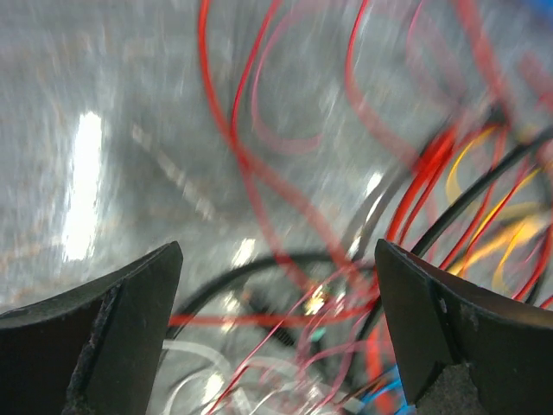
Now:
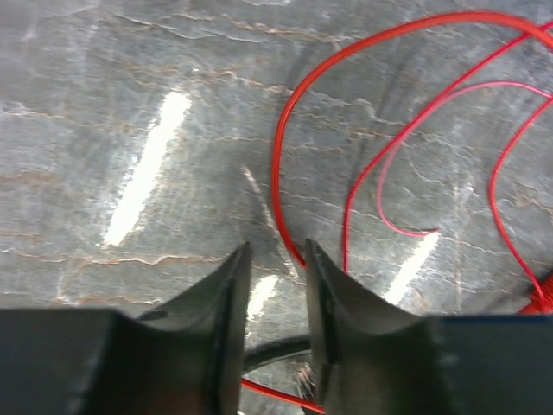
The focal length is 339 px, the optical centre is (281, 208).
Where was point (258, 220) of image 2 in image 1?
[158, 174]
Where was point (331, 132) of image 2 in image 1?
[195, 76]
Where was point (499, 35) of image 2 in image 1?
out of view
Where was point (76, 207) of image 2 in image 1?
out of view
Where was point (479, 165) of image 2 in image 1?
[335, 71]
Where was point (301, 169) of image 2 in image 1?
[180, 117]
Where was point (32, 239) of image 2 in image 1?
out of view
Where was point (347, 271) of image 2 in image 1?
[255, 197]
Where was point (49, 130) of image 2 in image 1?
out of view
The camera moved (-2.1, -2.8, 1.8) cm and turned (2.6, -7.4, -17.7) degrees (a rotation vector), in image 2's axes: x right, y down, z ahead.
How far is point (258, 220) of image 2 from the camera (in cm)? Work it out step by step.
Match in image 1: (158, 174)
Lens distortion: small
Without the rotation = (158, 174) rotated by (-2.6, 7.4, 17.7) degrees = (218, 162)
Parallax in y = 162 - 220 = -58 px
Pixels from centre = 162 - 208 = -46 px
Depth = (focal length · move down - pixels from centre · move ahead) / parallax = (339 · (-2.8) - (-46) · 1.8) / (-58) = (-949.2 - (-82.8)) / (-58) = -866.4 / (-58) = 14.9 cm
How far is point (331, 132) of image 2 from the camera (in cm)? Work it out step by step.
Match in image 1: (195, 76)
Lens distortion: small
Without the rotation = (195, 76) rotated by (-2.6, 7.4, 17.7) degrees = (281, 83)
Parallax in x = 281 - 331 = -50 px
Pixels from centre = 281 - 281 = 0 px
Depth = (focal length · move right - pixels from centre · move ahead) / parallax = (339 · (-2.1) - 0 · 1.8) / (-50) = (-711.9 - 0) / (-50) = -711.9 / (-50) = 14.2 cm
